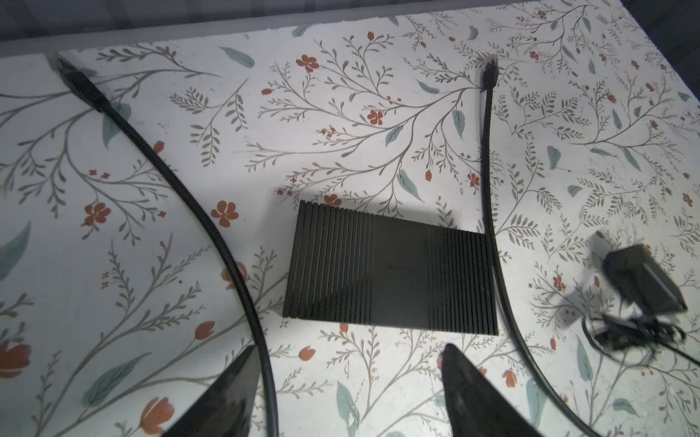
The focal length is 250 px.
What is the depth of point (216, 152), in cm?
17.7
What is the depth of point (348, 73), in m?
0.230
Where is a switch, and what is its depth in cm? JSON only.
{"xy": [390, 265], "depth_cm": 15.9}
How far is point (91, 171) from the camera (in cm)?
15.3
